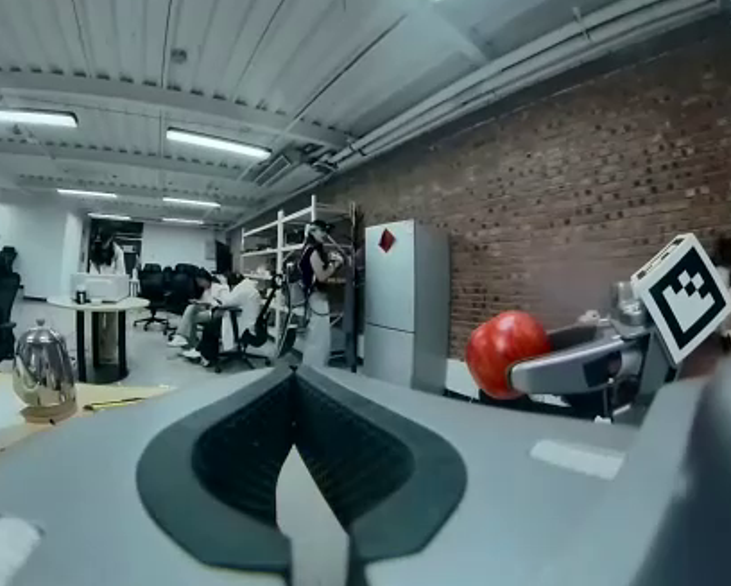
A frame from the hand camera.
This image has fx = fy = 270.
the surface at <534, 276> / the surface at <68, 160> distance: 18.7 feet
depth order the surface at <258, 359> vs the surface at <464, 74> - farther: the surface at <258, 359>
the surface at <267, 34> depth value: 4.3 feet
